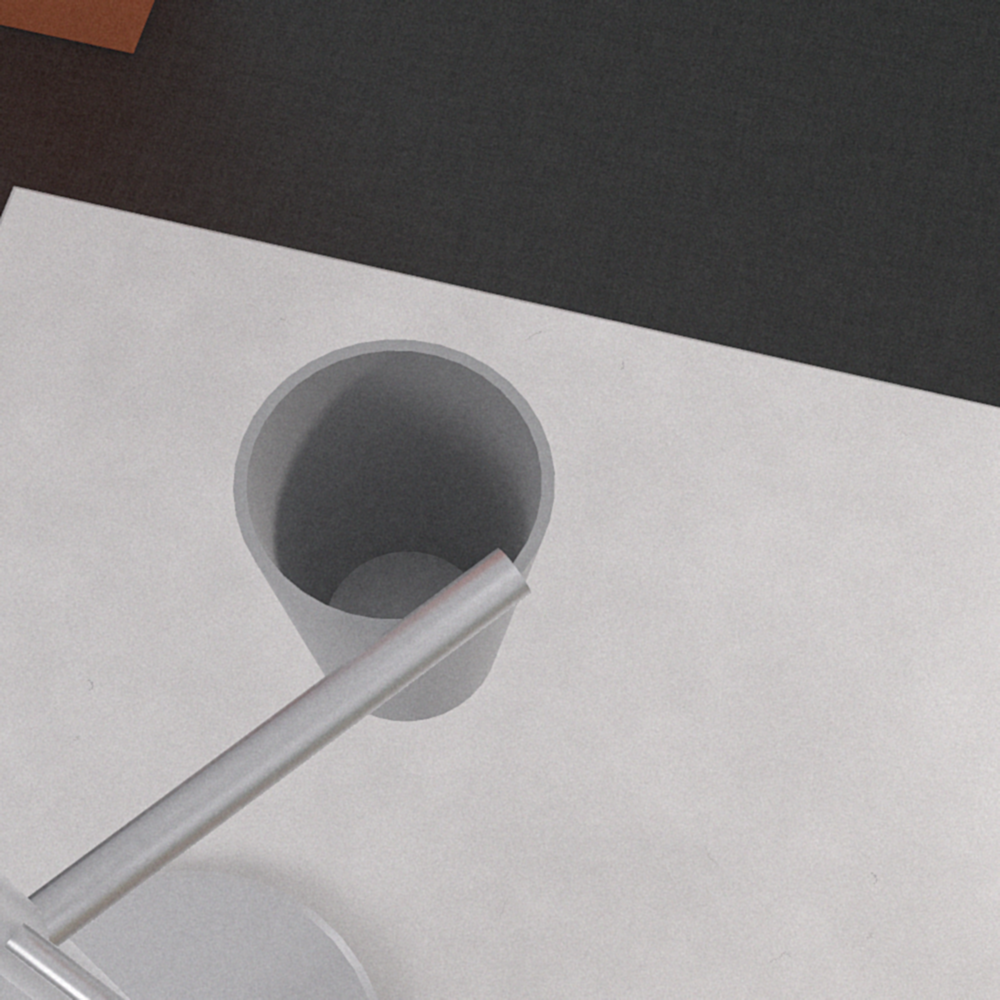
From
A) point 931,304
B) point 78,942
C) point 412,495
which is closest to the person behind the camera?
point 412,495

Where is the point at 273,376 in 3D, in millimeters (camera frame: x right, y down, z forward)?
(-88, -48, 732)

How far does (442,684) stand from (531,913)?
0.669 ft

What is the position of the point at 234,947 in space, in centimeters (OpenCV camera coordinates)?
(-8.9, 15.0, 63.0)

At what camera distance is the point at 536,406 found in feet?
2.392

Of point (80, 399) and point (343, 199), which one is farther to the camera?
point (343, 199)

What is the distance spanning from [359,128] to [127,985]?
1.033 metres

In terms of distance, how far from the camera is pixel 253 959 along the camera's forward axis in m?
0.628

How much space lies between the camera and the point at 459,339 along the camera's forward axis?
740 mm

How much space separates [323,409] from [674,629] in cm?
27.4

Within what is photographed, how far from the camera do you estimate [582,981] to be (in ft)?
2.103

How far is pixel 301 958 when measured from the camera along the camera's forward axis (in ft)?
2.062

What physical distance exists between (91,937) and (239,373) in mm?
224

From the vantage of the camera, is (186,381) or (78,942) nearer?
(78,942)

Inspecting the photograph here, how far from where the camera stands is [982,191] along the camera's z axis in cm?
153.2

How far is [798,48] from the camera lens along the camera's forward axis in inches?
62.45

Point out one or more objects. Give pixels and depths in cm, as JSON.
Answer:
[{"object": "cup", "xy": [391, 500], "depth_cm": 49.9}]

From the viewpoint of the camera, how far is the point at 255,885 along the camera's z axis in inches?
25.17
